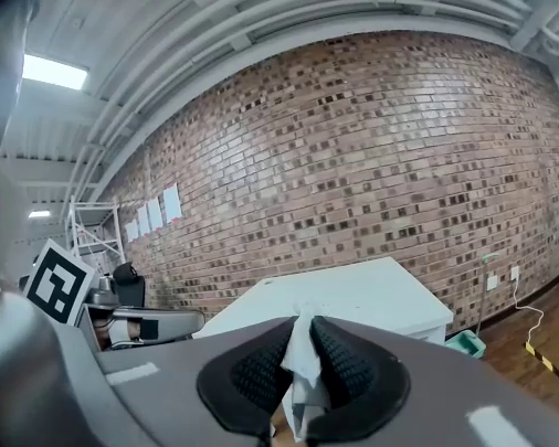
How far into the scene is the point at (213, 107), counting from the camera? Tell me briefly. The depth is 1198 mm.
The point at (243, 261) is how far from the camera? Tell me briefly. 1122 mm.
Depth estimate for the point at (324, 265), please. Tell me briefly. Around 927 mm.
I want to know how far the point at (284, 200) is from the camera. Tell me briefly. Approximately 1003 mm.
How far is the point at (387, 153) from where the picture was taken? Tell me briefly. It's 777 mm away.
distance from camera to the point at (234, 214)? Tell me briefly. Its depth is about 1134 mm.
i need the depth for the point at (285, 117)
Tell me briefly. The camera is 987 mm from the point at (285, 117).
